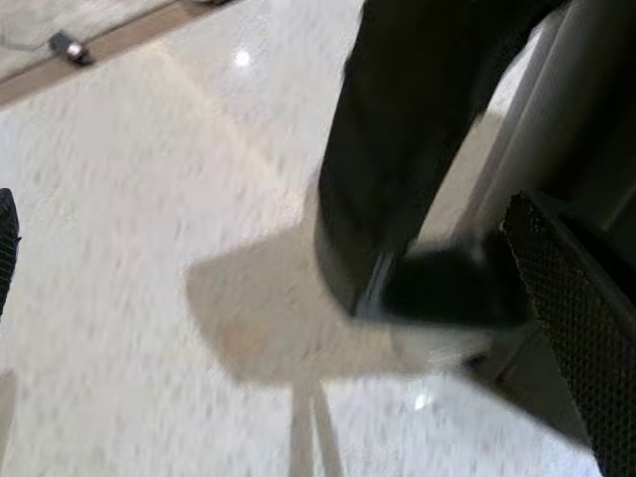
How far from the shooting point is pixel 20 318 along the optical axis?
23.9 cm

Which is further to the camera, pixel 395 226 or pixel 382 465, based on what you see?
pixel 382 465

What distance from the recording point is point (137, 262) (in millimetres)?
256

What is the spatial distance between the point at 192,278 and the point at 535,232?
162 millimetres

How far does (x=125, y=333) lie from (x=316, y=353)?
0.236ft

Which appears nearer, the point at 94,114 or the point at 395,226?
the point at 395,226

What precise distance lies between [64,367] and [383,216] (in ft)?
0.489

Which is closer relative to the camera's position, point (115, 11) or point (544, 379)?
point (544, 379)

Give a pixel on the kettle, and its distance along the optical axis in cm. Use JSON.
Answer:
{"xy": [426, 67], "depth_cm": 11.2}

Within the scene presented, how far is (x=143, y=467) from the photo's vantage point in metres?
0.211

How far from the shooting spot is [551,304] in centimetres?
11.1

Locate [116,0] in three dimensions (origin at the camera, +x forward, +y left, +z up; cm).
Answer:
(166.3, 54.2, 64.0)

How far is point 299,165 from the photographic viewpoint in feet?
0.945

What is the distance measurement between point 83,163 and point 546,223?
0.743ft

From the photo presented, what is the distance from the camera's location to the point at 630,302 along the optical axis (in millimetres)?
96

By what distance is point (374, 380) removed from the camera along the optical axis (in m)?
0.234

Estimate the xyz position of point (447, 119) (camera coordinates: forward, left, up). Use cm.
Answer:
(11.8, -2.2, 2.1)

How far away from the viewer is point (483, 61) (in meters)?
0.108
